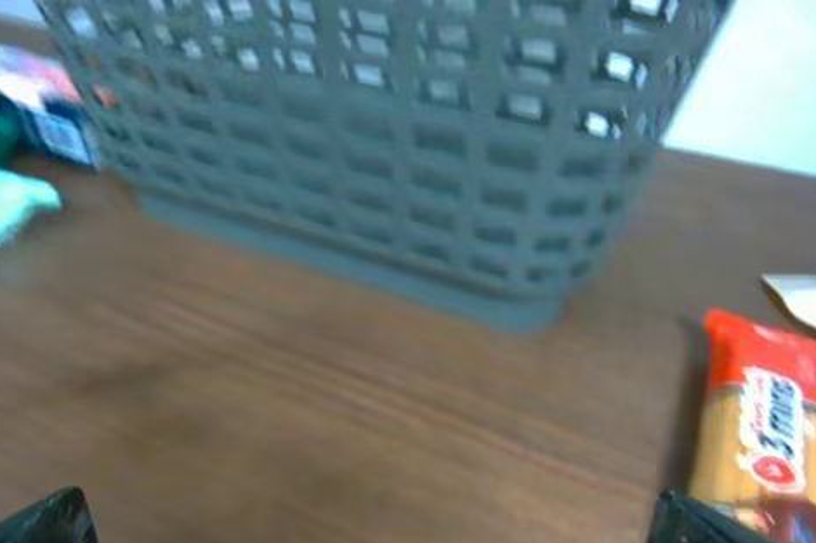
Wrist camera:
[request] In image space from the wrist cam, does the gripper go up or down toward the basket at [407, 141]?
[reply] up
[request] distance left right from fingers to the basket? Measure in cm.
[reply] right 1.5 centimeters
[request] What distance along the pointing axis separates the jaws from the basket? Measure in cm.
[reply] approx. 21.3 centimeters
